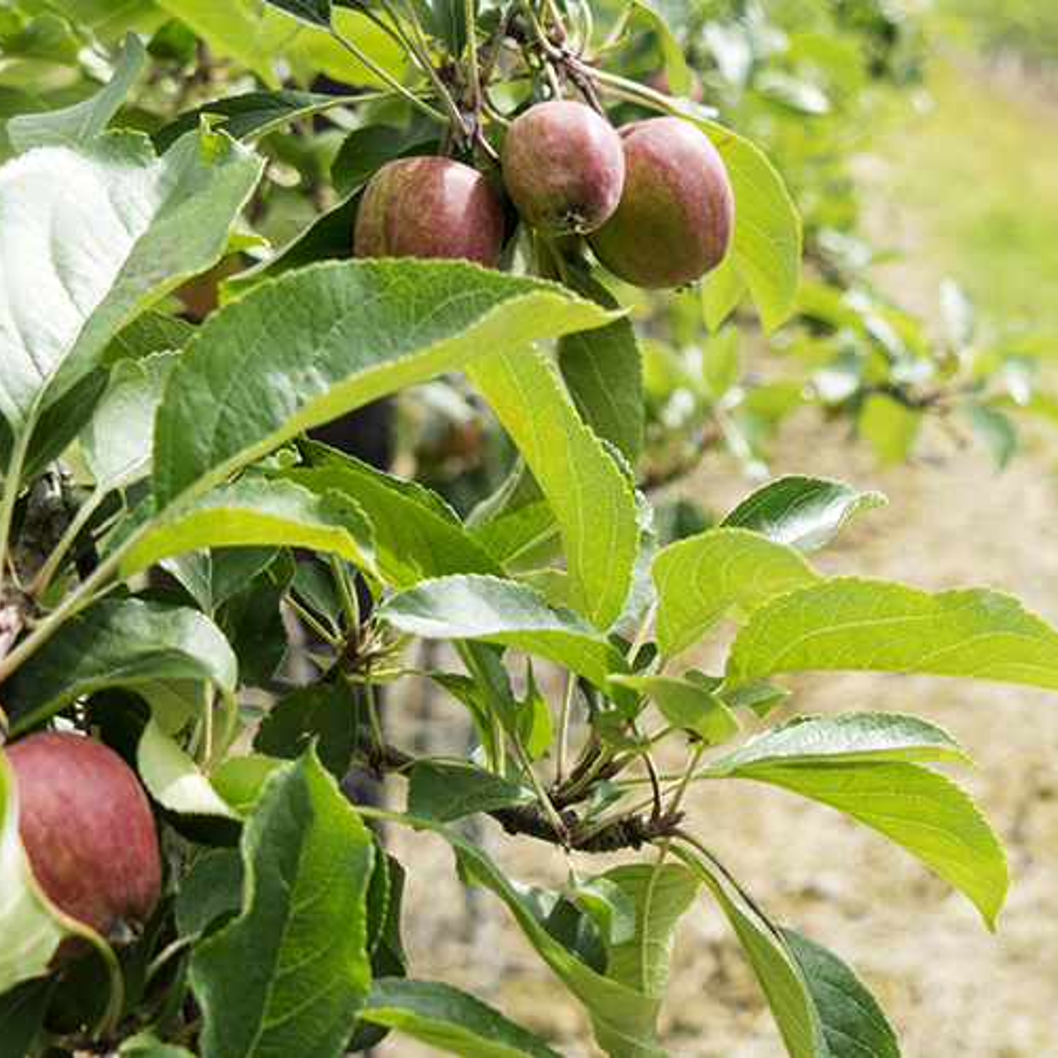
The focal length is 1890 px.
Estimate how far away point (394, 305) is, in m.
0.370
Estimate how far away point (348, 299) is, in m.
0.373
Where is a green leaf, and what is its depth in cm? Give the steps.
Pixel: (333, 356)
Opposite edges: (159, 422), (561, 290)
Size in pixels = sqrt((561 - 159)^2 + (422 - 290)^2) = 423 px
Physical size ≈ 8.3 cm
Distance from the camera = focal length * physical size / size in pixels = 1890 * 8.3 / 423 = 37.1 cm
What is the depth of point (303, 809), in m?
0.372
